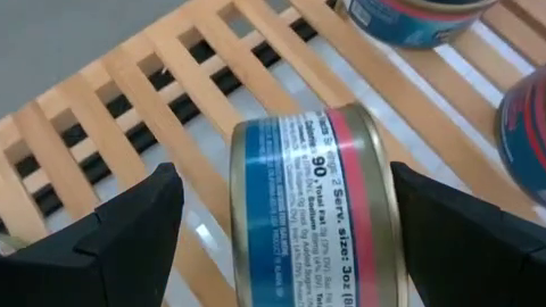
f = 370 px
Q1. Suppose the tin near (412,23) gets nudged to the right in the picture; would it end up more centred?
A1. No.

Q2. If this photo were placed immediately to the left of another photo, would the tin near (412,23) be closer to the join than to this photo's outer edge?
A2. Yes.

